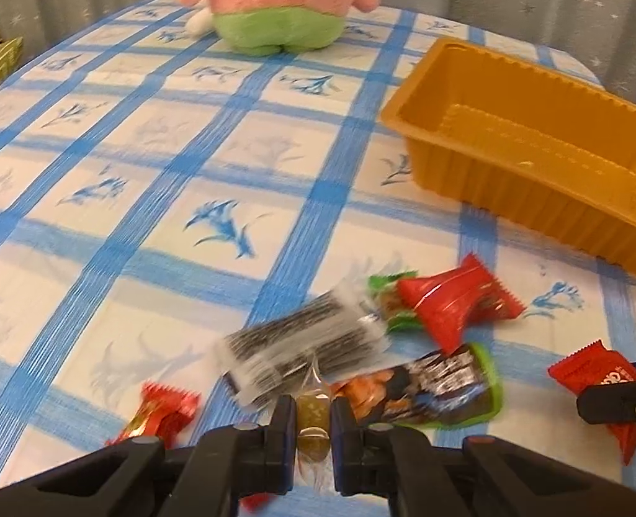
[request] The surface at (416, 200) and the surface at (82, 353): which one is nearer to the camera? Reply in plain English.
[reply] Going with the surface at (82, 353).
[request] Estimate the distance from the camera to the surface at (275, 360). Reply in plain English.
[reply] 22.2 centimeters.
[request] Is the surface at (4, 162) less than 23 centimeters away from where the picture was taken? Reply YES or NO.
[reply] NO
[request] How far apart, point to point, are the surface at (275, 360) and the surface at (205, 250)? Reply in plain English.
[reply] approx 11.2 centimeters
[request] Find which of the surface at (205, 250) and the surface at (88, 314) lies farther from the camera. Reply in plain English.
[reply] That would be the surface at (205, 250).
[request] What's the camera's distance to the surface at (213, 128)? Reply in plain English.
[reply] Estimated at 40.7 centimeters.
